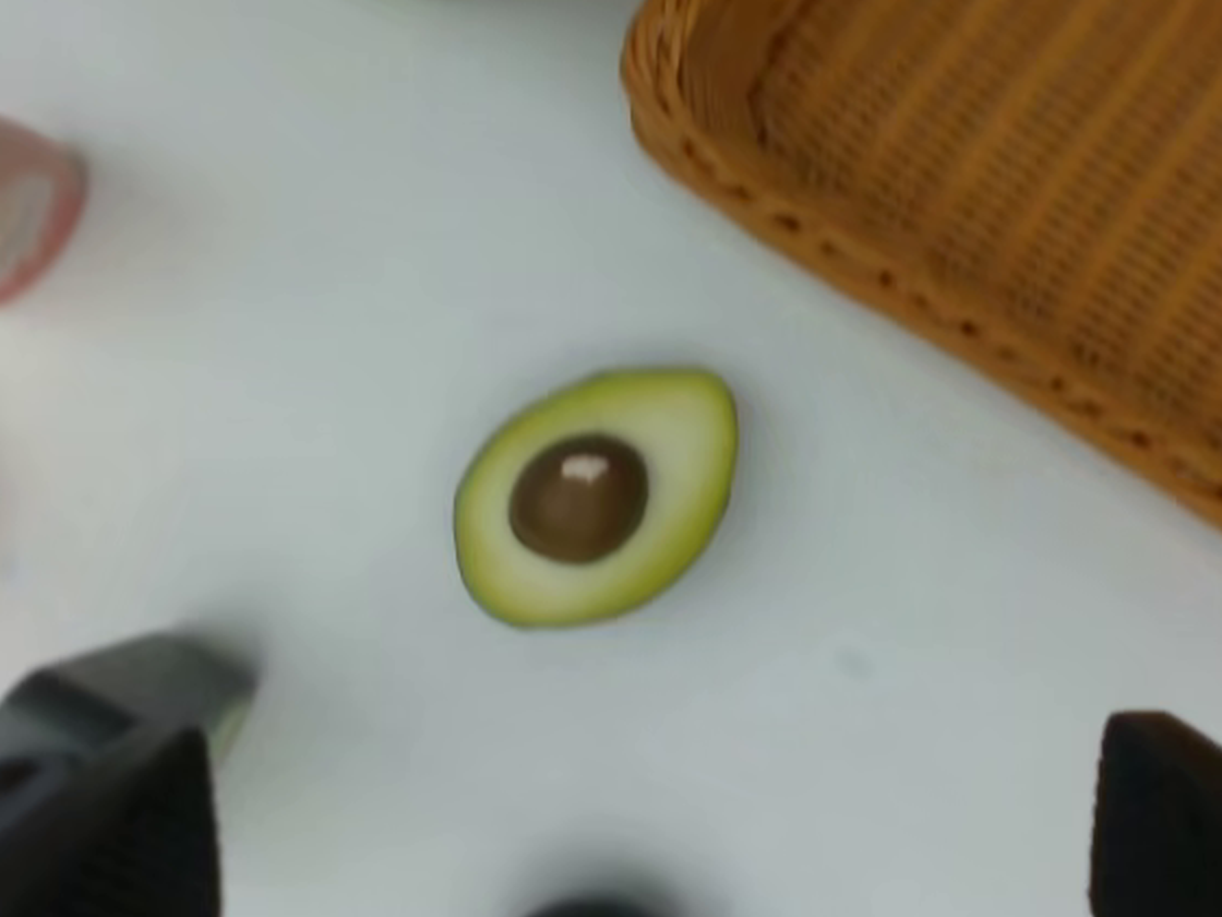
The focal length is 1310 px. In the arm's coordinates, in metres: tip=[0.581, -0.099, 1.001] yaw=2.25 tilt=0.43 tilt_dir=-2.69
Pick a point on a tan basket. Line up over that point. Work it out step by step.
Tan basket: at (1033, 132)
Spot straight below the gripper: (539, 587)
Gap right in the image: about 0.150 m
Gap up in the image: about 0.132 m
Image right, in the arm's axes = (cos(yaw), sin(yaw)) = (cos(2.25), sin(2.25)) = (-0.628, 0.778)
Image up, in the arm's axes = (-sin(yaw), cos(yaw)) = (-0.778, -0.628)
Move = gap right * image right + gap up * image up = 0.150 * (-0.628, 0.778) + 0.132 * (-0.778, -0.628) = (-0.197, 0.034) m
Target = tip + move = (0.581, -0.099) + (-0.197, 0.034) = (0.384, -0.065) m
Distance to move = sqrt((-0.197)^2 + 0.034^2) = 0.200 m
Already lined up (within 0.02 m)? 0.200 >= 0.02, so no
